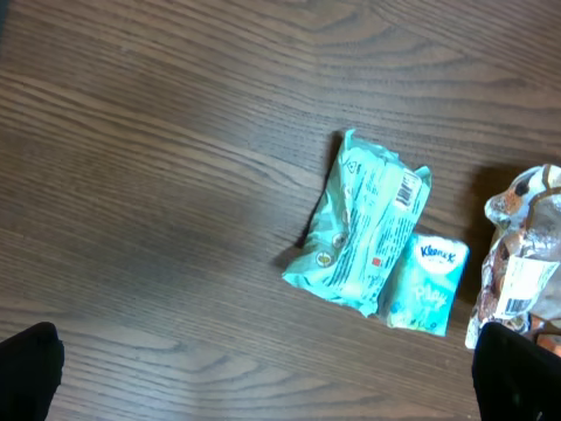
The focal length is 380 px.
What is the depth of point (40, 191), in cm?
28.1
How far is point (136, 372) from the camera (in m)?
0.307
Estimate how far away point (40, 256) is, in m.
0.288
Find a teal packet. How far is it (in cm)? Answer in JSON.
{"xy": [371, 205], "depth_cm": 27.4}
